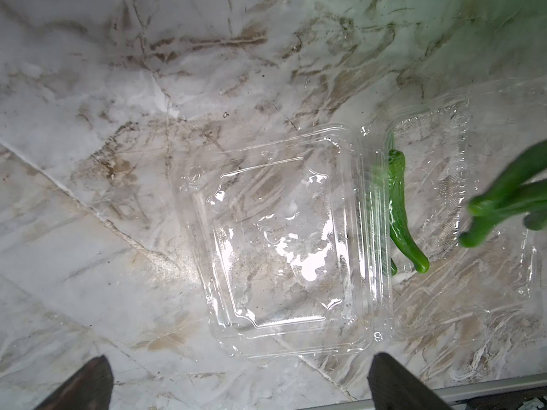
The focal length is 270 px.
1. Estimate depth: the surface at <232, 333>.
Looks like 244 millimeters.
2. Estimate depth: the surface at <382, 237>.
Looks like 264 millimeters.
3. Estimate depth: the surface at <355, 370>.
Looks like 300 millimeters.
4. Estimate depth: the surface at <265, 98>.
Looks like 201 millimeters.
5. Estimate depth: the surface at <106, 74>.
Looks like 167 millimeters.
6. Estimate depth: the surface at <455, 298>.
Looks like 312 millimeters.
